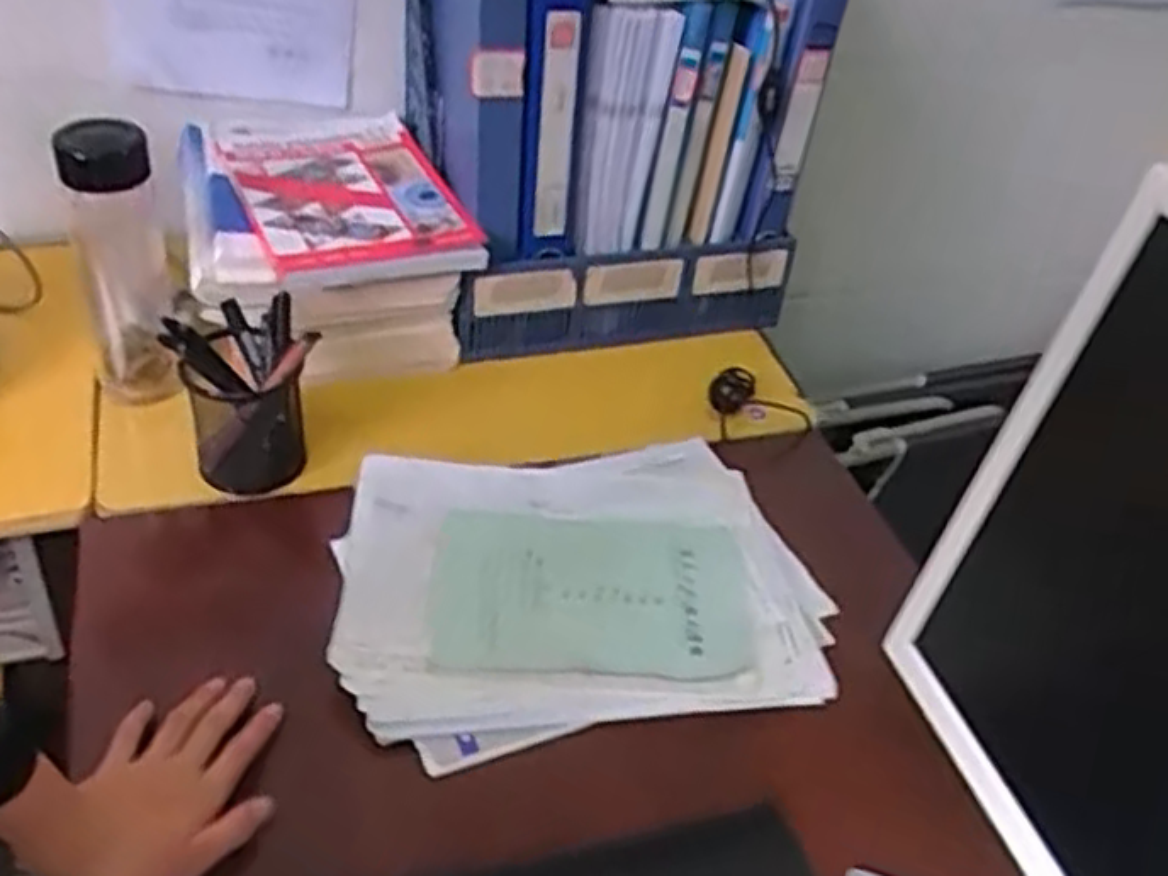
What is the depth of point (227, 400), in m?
0.783
